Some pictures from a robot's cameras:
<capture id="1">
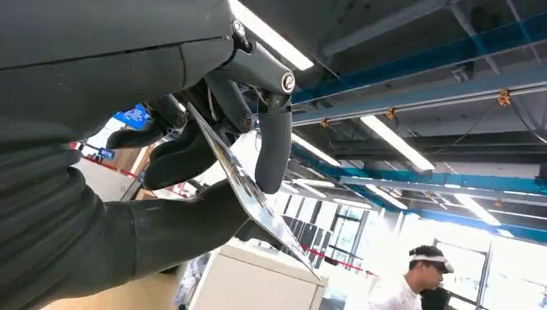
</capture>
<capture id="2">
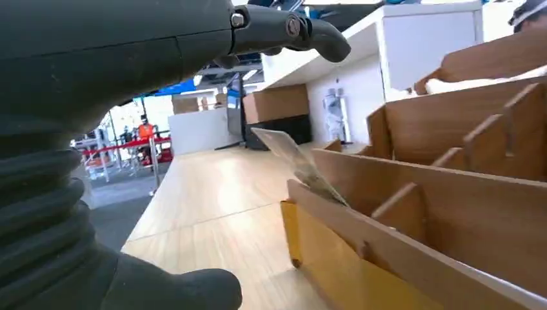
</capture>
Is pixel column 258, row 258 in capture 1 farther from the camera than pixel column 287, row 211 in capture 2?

yep

